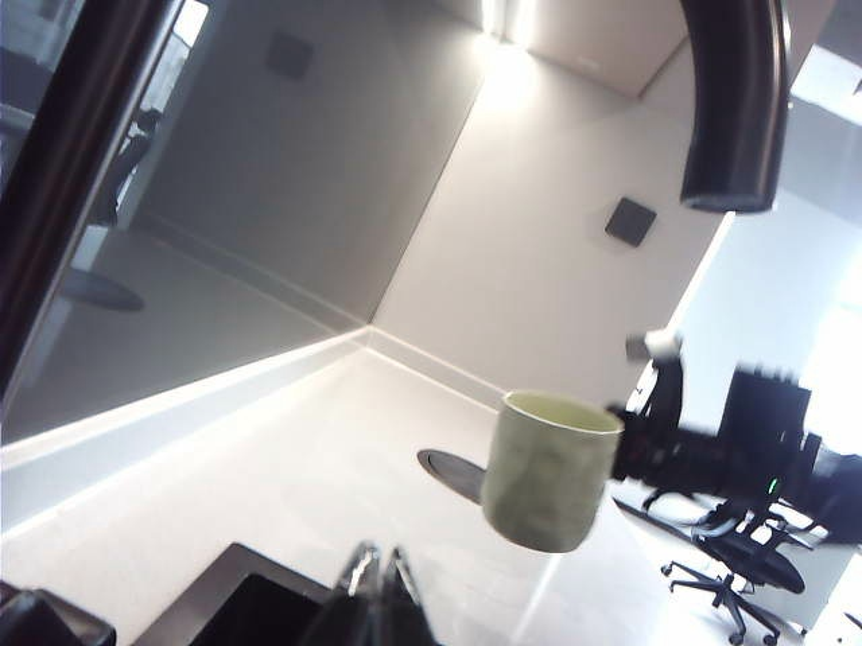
Prompt: More than 30 mm wide: is that true of the mug at <546, 470>? (Y/N)
Response: Y.

Prompt: Does the faucet spout at <734, 120> or the mug at <546, 470> sit farther from the camera?
Response: mug

Prompt: Depth estimate for the dark round disc at <451, 470>, please. Measure in mm.
Response: 848

